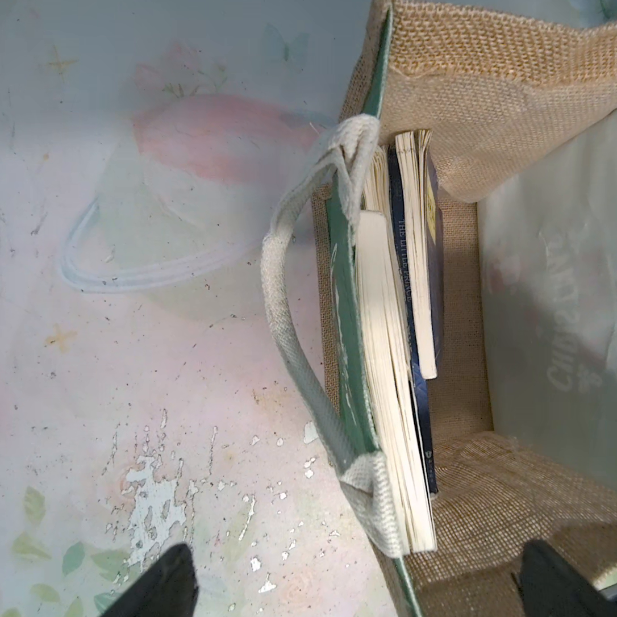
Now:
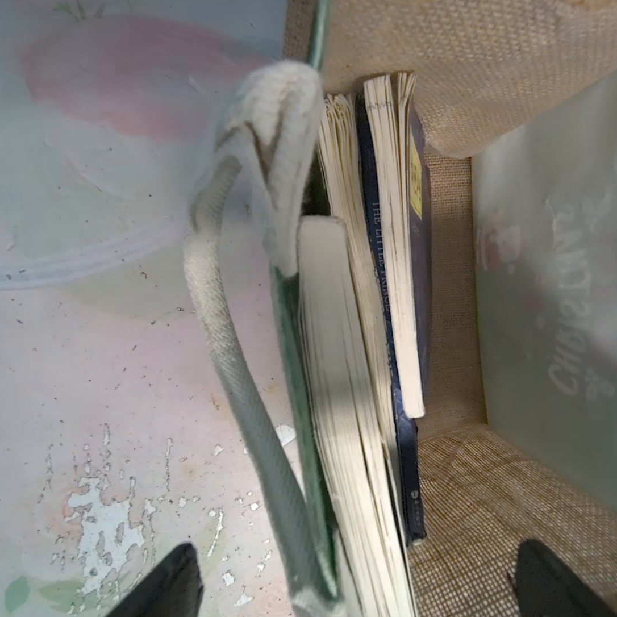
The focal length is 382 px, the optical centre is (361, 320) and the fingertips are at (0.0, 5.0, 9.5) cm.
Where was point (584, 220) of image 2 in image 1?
[570, 245]
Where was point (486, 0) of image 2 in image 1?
[477, 84]
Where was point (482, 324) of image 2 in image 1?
[489, 342]
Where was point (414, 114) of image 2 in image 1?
[430, 161]
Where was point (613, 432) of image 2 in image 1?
[601, 416]
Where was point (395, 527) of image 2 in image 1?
[416, 440]
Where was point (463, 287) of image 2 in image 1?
[472, 310]
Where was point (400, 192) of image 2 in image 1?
[420, 210]
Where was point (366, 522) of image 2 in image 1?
[394, 427]
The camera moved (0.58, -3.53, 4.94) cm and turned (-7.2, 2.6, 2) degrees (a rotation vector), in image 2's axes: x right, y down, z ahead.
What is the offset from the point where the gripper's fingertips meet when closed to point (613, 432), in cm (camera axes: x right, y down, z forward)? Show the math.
Match in image 1: (601, 416)
Lens distortion: small
With the camera's turn undone = (601, 416) rotated by (7.2, -2.6, -2) degrees = (575, 357)
Shift in y = 357 − 432 = -75 px
Pixels from centre = 357 − 320 = 37 px
Depth = (focal length × move down − pixels from centre × move ahead) ÷ shift = (382 × (-3.53) − 37 × 4.94) ÷ (-75) = (-1348.46 − 182.78) ÷ (-75) = -1531.24 ÷ (-75) = 20.4 cm
Right of the camera ≈ 13.5 cm
Down from the camera ≈ 5.6 cm
From the fingertips = (right, down, depth) − fingertips = (13.5, 5.6, 20.4) − (0.0, 5.0, 9.5) = (13.5, 0.6, 10.9) cm
If I closed now, would that point be between the fingertips? no
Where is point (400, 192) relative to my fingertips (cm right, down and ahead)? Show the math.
Match in image 1: (420, 210)
Lens distortion: small
With the camera's turn undone = (420, 210) rotated by (7.2, -2.6, -2) degrees = (400, 155)
Shift in y = 155 − 192 = -37 px
Pixels from centre = 155 − 320 = -165 px
Depth = (focal length × move down − pixels from centre × move ahead) ÷ shift = (382 × (-3.53) − (-165) × 4.94) ÷ (-37) = (-1348.46 − (-815.1)) ÷ (-37) = -533.36 ÷ (-37) = 14.4 cm
Right of the camera ≈ 1.5 cm
Down from the camera ≈ -4.6 cm
From the fingertips = (right, down, depth) − fingertips = (1.5, -4.6, 14.4) − (0.0, 5.0, 9.5) = (1.5, -9.6, 4.9) cm
If I closed now, would that point be between the fingertips? no
